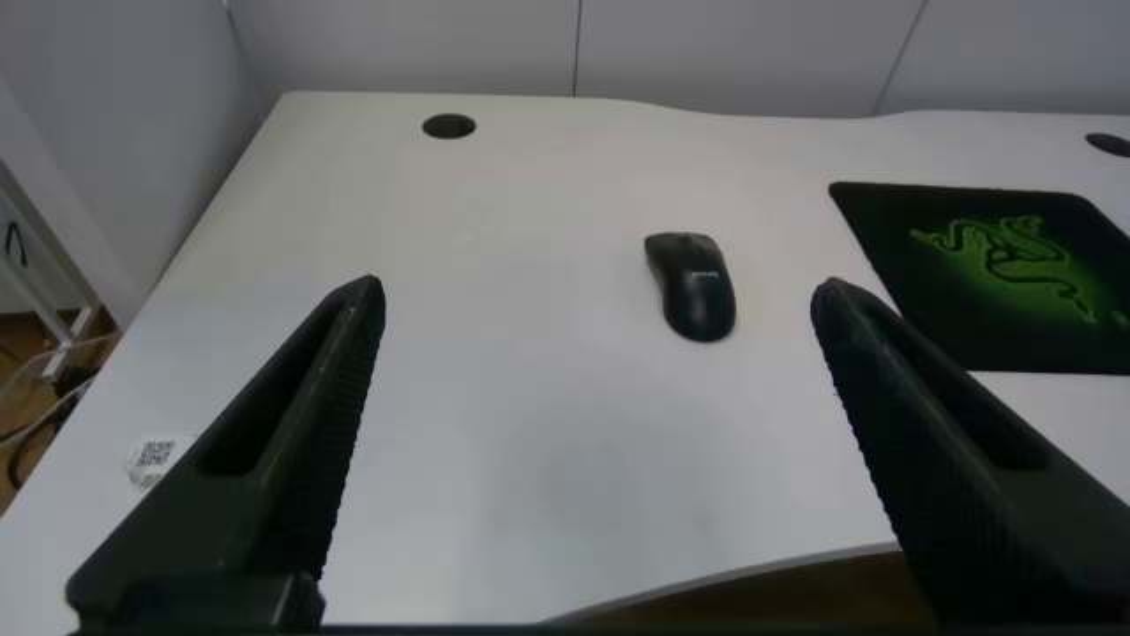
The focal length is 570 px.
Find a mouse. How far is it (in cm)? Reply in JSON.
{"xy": [684, 255], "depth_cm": 43.8}
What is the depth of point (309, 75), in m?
0.692
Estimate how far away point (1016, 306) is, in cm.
46.7
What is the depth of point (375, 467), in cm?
33.0
